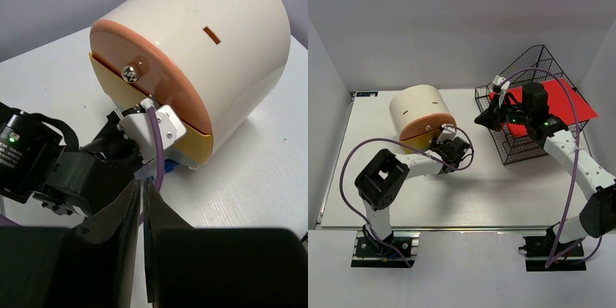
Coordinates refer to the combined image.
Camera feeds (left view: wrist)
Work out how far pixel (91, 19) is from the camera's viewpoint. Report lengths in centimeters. 70.2cm
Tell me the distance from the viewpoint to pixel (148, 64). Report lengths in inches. 10.3in
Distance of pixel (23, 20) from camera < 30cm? No
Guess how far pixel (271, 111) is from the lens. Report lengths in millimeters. 488mm
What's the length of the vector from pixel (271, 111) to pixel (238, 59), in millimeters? 256mm
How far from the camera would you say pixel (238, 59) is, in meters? 0.272m
